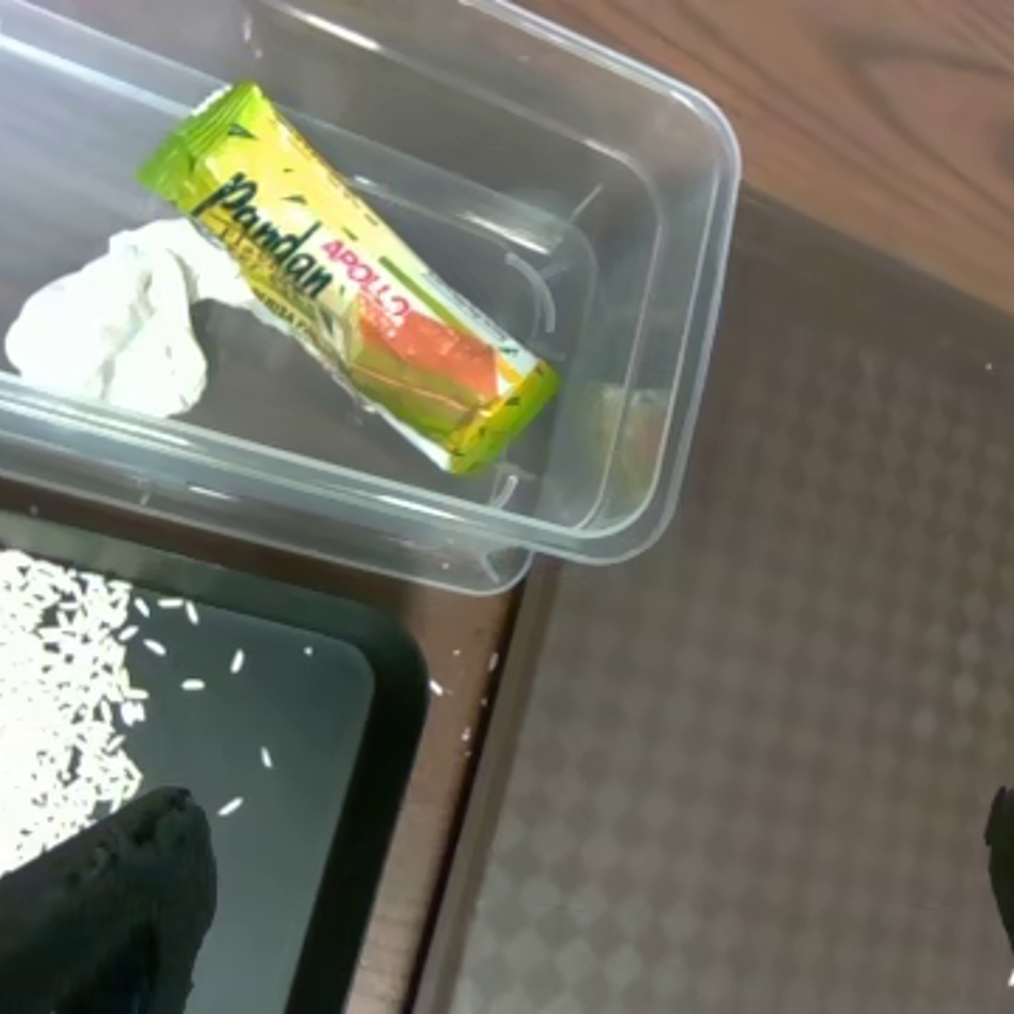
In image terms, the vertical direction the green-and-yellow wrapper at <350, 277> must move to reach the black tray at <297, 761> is down.
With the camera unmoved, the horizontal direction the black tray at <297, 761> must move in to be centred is right.
